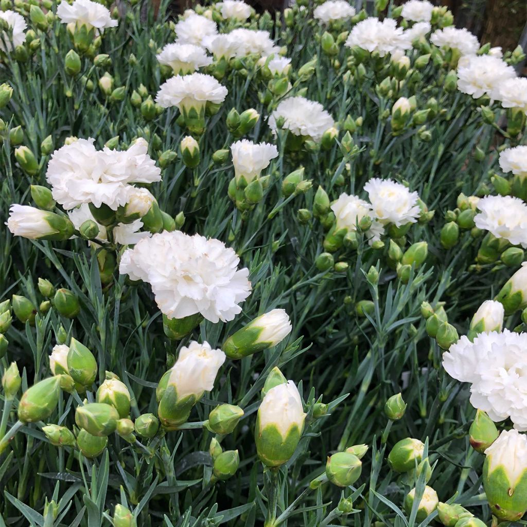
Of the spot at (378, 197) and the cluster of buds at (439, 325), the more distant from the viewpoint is the spot at (378, 197).
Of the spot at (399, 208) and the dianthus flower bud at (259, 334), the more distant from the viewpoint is the spot at (399, 208).
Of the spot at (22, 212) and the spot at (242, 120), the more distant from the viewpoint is the spot at (242, 120).
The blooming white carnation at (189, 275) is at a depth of 0.264 metres.
